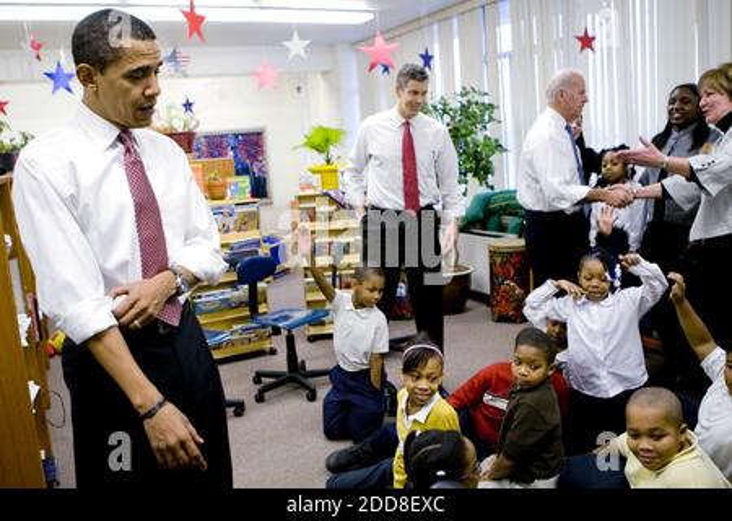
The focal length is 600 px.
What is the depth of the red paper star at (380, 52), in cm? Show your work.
Endpoints: (358, 47), (397, 47)
Actual size ≈ 28.4 cm
Size in pixels = 397 - 358 = 39 px
Distance from the camera = focal length * actual size / size in pixels = 600 * 28.4 / 39 = 436.9 cm
